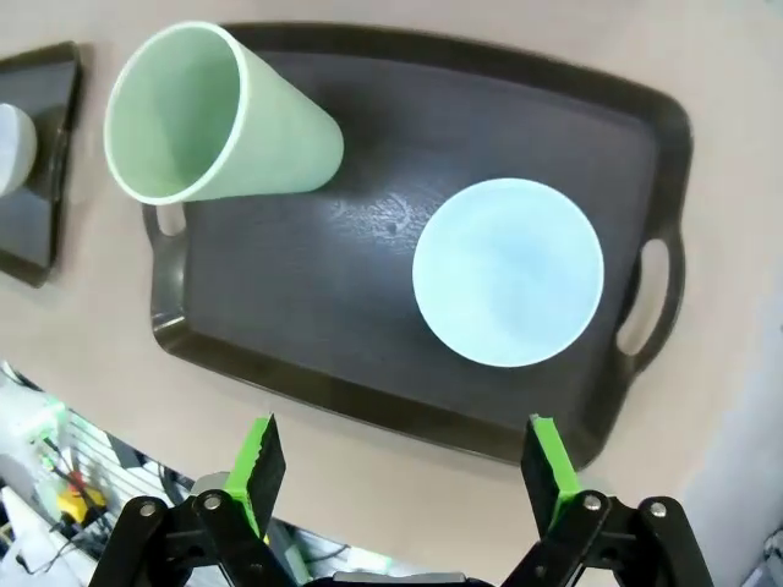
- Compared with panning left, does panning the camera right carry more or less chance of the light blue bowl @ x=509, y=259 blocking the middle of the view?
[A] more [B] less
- [A] more
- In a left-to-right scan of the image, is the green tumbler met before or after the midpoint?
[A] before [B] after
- [A] before
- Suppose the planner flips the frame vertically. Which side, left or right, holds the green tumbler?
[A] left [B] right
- [A] left
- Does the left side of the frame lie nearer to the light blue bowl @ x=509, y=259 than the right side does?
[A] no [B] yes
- [A] no
